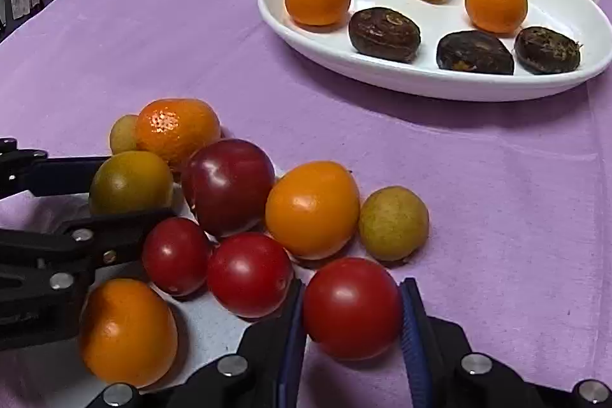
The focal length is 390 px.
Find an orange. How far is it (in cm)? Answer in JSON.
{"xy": [127, 330], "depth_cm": 10.3}
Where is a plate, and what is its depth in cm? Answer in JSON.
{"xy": [597, 30], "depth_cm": 22.3}
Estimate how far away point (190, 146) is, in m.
0.167
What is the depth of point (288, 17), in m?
0.244
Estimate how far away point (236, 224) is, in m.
0.143
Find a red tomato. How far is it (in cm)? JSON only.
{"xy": [352, 308], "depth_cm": 9.9}
